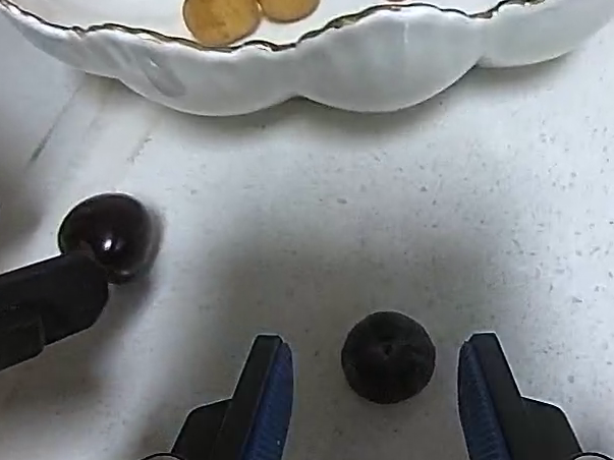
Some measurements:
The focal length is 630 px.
Is there more horizontal room between the dark glossy plum and the left edge of the photo than between it and the right edge?
No

If objects were handed over in order from the top of the image to the bottom, which of the dull dark blueberry or the dark glossy plum would be handed over first?
The dark glossy plum

After releasing the dull dark blueberry, which way in the camera image should the wrist move to get to the dark glossy plum, left or right?
Left

